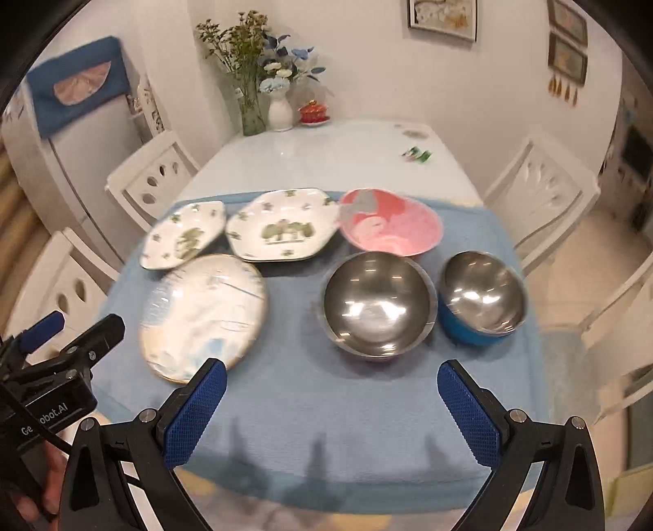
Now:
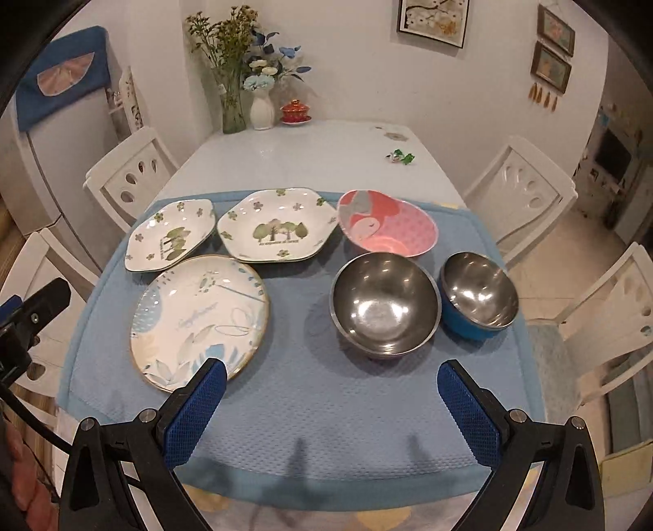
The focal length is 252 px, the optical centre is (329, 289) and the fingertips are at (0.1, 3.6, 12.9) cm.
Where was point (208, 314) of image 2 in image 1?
[212, 310]
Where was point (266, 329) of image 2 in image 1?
[264, 326]
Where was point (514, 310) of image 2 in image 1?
[520, 314]
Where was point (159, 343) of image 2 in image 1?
[167, 336]
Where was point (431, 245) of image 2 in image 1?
[434, 244]
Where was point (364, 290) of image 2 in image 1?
[357, 291]
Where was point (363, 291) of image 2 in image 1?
[356, 291]
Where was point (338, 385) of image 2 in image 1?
[330, 385]
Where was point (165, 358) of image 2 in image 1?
[172, 349]
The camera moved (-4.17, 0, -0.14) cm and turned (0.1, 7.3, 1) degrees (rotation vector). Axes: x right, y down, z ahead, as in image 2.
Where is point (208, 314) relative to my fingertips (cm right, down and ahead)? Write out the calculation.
Same point in image 1: (212, 310)
Lens distortion: small
Without the rotation = (212, 310) rotated by (-0.1, -7.3, -1) degrees = (171, 314)
Shift in x = 171 − 208 = -37 px
Pixels from centre = 171 − 329 = -158 px
Depth = (focal length × move right − pixels from centre × move ahead) / shift = (252 × (-4.17) − (-158) × (-0.14)) / (-37) = (-1050.84 − 22.12) / (-37) = -1072.96 / (-37) = 29.0 cm
Right of the camera ≈ -15.3 cm
Down from the camera ≈ 3.1 cm
Offset = (right, down, depth) − fingertips = (-15.3, 3.1, 29.0) − (0.1, 3.6, 12.9) = (-15.4, -0.5, 16.1) cm
Between the fingers? no
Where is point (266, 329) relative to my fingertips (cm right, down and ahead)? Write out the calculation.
Same point in image 1: (264, 326)
Lens distortion: small
Without the rotation = (264, 326) rotated by (-0.1, -7.3, -1) degrees = (229, 329)
Shift in x = 229 − 266 = -37 px
Pixels from centre = 229 − 329 = -100 px
Depth = (focal length × move right − pixels from centre × move ahead) / shift = (252 × (-4.17) − (-100) × (-0.14)) / (-37) = (-1050.84 − 14) / (-37) = -1064.84 / (-37) = 28.8 cm
Right of the camera ≈ -7.4 cm
Down from the camera ≈ 4.6 cm
Offset = (right, down, depth) − fingertips = (-7.4, 4.6, 28.8) − (0.1, 3.6, 12.9) = (-7.5, 1.0, 15.9) cm
Between the fingers? no
